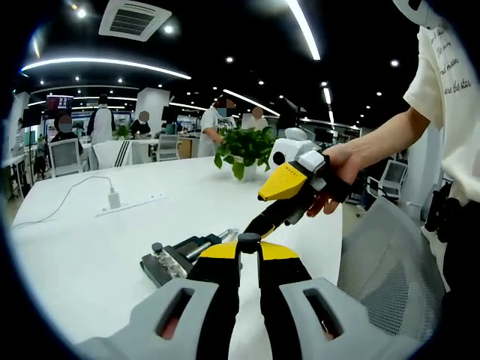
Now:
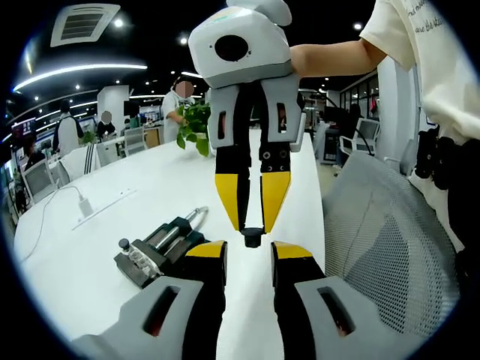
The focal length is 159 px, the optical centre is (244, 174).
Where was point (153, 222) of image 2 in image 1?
[183, 232]
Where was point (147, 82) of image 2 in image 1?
[188, 93]
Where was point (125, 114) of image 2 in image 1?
[163, 118]
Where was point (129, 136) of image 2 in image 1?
[164, 140]
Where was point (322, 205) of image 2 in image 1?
[341, 242]
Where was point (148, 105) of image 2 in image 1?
[185, 114]
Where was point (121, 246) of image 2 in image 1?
[154, 249]
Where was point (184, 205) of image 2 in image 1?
[215, 223]
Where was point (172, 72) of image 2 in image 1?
[214, 88]
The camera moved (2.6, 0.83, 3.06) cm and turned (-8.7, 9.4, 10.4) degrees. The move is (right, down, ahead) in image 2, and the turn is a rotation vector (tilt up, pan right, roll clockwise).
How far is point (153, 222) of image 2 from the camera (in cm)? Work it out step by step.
Match in image 1: (183, 232)
Lens distortion: too large to triangulate
Depth ≈ 30.3 cm
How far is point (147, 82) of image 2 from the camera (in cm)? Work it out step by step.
Match in image 1: (188, 93)
Lens distortion: too large to triangulate
Depth ≈ 418.0 cm
